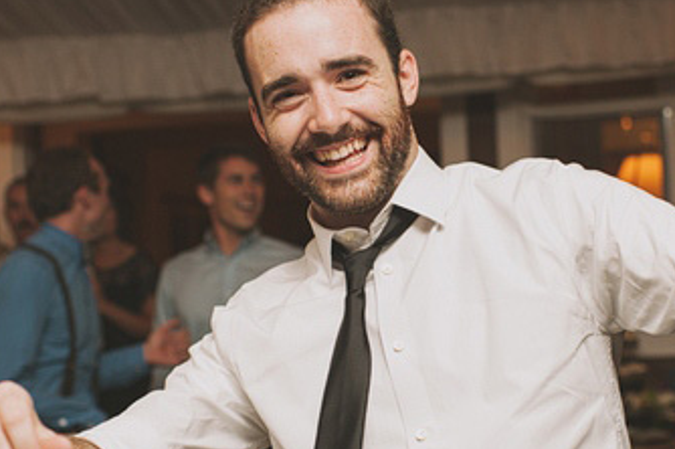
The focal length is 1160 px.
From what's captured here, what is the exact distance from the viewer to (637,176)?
5051 mm

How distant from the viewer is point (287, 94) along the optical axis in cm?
138

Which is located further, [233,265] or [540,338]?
[233,265]

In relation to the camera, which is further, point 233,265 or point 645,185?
point 645,185

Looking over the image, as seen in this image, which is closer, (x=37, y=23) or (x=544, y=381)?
(x=544, y=381)

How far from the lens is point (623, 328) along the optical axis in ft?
4.42

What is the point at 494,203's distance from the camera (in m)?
1.38

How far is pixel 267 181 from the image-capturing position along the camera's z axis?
910 cm

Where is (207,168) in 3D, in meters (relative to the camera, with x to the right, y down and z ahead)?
(-0.40, -0.17, 3.62)

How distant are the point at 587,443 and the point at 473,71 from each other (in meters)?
3.32

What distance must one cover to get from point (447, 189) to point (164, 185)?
768 cm

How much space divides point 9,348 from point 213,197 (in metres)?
0.91

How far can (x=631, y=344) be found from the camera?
4.86 metres

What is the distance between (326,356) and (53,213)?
1.93m

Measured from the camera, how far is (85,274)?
3.20 meters

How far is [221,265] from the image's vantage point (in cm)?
352

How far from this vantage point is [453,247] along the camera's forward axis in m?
1.37

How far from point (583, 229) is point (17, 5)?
3.55 m

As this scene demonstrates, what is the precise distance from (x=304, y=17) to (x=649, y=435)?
300 cm

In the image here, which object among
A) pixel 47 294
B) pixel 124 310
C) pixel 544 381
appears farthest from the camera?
pixel 124 310

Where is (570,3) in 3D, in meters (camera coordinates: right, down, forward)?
(0.89, -0.84, 4.40)

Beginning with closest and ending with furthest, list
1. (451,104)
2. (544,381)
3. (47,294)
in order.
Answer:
(544,381) < (47,294) < (451,104)

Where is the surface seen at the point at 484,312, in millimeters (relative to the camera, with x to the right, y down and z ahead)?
(167, 100, 1312)
